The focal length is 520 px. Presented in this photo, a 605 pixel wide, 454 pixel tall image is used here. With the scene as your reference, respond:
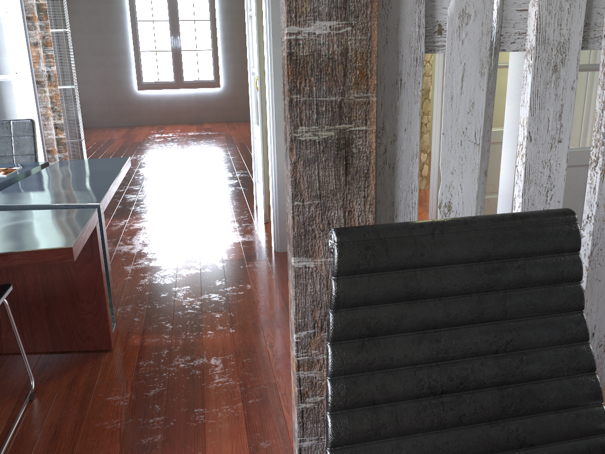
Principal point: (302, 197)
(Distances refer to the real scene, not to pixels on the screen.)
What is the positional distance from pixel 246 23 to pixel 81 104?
273 inches

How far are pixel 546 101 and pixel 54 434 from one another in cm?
190

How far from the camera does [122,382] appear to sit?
2148mm

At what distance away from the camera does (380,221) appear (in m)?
1.15

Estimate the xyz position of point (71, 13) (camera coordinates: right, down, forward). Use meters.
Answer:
(-4.24, -3.38, 9.61)

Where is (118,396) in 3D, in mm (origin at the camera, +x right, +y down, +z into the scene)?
(-723, 782, 2054)

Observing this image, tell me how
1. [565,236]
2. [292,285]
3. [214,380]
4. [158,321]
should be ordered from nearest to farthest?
[565,236] < [292,285] < [214,380] < [158,321]

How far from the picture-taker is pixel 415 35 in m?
1.06

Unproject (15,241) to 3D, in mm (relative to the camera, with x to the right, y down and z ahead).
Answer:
(-1024, 156, 1867)

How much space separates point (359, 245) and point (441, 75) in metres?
3.03

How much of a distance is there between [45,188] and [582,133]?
11.9 feet

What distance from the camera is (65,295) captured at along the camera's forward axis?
2.30 metres

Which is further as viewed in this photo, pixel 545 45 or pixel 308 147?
pixel 545 45

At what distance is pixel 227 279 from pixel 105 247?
90cm

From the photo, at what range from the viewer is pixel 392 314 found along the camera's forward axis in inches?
32.0

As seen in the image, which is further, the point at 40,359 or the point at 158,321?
the point at 158,321

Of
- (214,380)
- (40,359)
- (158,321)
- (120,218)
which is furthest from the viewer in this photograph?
(120,218)

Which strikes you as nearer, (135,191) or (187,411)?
(187,411)

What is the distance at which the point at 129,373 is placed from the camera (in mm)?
2208

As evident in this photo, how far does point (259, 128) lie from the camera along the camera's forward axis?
3964mm

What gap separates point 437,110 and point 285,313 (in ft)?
6.05

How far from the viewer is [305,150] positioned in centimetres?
103

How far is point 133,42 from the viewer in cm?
983
